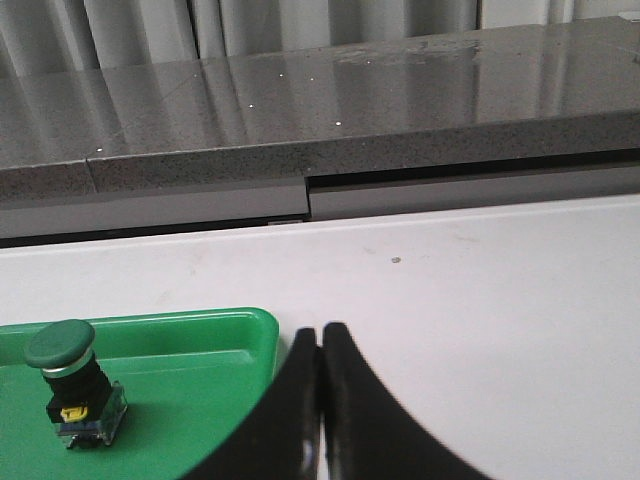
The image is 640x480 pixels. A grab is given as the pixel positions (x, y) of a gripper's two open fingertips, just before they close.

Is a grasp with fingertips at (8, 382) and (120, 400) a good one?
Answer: Yes

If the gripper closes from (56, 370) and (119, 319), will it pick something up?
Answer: No

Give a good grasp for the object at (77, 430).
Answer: [[23, 404], [124, 352]]

